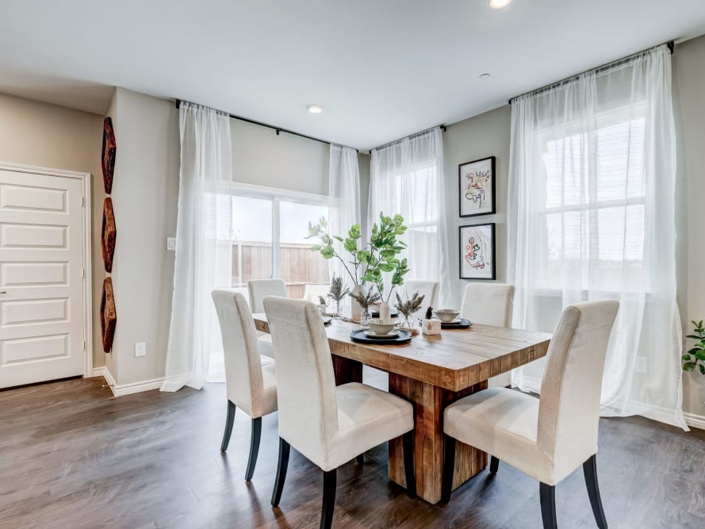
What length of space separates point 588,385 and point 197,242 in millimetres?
3219

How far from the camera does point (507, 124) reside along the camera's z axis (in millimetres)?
3471

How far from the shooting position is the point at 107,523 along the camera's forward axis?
5.46 feet

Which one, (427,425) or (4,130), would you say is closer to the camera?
(427,425)

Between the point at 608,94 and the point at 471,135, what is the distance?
1268mm

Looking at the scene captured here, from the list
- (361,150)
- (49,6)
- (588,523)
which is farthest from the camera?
(361,150)

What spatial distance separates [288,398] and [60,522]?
114 centimetres

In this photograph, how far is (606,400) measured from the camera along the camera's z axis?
2.68 m

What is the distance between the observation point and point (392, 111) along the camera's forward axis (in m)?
3.65

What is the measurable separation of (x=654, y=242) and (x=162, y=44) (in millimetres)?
3678

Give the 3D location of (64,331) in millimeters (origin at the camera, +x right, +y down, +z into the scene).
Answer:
(-2748, 647, 3648)

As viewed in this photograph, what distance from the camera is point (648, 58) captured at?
254cm

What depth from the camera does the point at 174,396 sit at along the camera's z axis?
319 cm

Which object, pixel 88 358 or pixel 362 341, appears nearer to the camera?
pixel 362 341

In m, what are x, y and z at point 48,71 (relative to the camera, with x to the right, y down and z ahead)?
(-2.36, -1.50, 2.98)

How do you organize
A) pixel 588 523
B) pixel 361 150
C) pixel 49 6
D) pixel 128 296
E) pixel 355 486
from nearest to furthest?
pixel 588 523
pixel 355 486
pixel 49 6
pixel 128 296
pixel 361 150

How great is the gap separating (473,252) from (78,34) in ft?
11.7

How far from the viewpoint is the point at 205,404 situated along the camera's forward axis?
301 centimetres

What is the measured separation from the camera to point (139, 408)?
9.64 ft

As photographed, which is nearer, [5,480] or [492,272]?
[5,480]

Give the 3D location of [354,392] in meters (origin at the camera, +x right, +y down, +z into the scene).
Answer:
(0.01, 0.64, 1.84)

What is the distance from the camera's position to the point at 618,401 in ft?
8.66

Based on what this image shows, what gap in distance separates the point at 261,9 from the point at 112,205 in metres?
2.21
